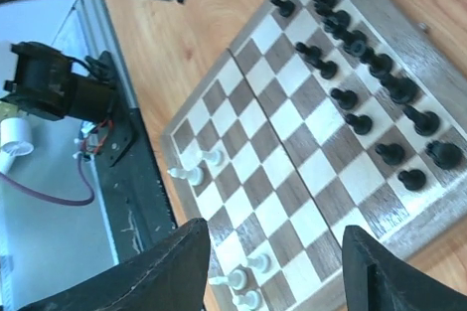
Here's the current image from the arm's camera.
Identify the one nearer the gripper fingertips: the board @ <302, 182> or the white pawn @ <234, 280>.
the board
teleop check: sideways distance from claw to the small black pawn @ <358, 121>? Round it.
6 cm to the right
In the direction the gripper is pointing, how far off is the small black pawn @ <358, 121>? Round it.
15 cm
